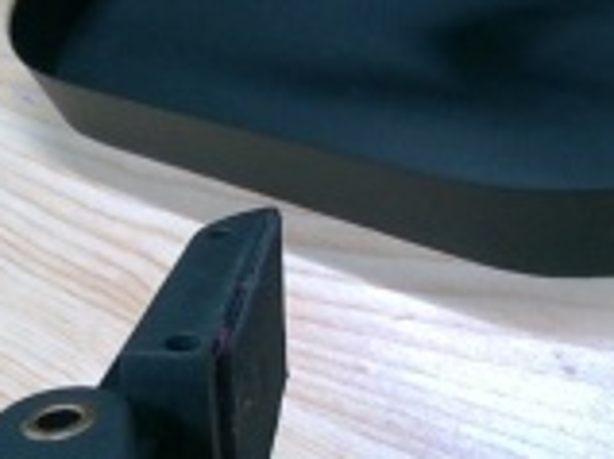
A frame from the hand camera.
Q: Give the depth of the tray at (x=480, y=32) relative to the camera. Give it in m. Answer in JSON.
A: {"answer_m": 0.255}
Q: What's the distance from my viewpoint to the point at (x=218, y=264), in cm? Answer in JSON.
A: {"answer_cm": 9.1}
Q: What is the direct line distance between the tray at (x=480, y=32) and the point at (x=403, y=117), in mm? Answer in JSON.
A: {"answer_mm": 40}
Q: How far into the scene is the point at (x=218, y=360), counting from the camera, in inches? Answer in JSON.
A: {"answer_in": 3.0}
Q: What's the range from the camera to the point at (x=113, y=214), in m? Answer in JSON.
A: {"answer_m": 0.262}
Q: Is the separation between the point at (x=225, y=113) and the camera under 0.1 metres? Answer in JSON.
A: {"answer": false}
